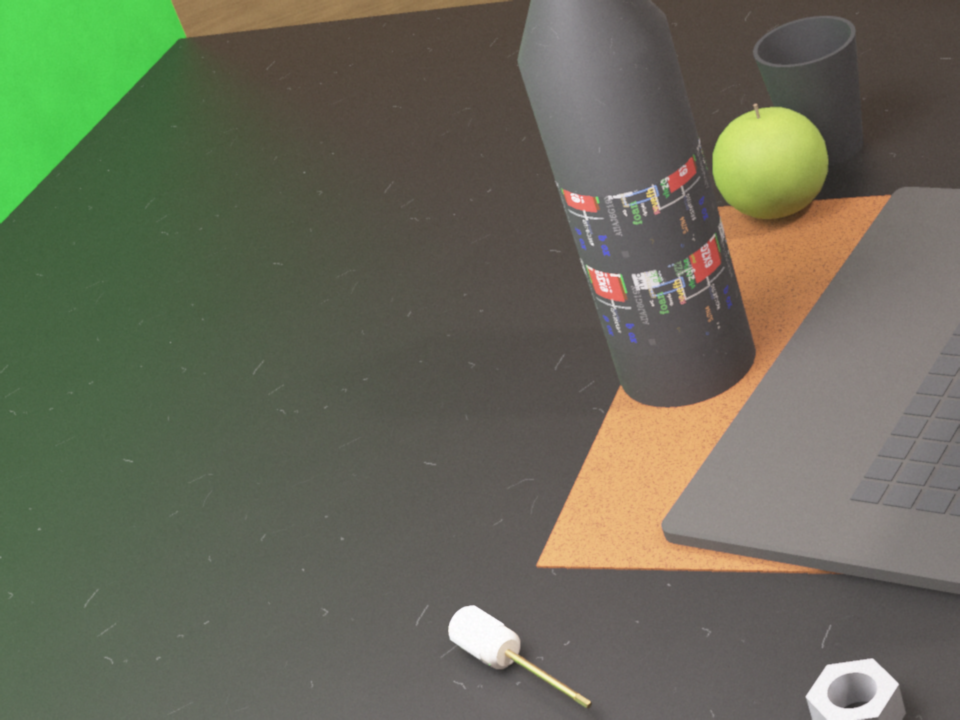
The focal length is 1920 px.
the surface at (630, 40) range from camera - 106.0 centimetres.
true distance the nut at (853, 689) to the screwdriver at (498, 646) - 19.4 centimetres.
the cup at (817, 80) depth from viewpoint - 132.1 centimetres.
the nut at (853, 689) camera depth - 94.0 centimetres.
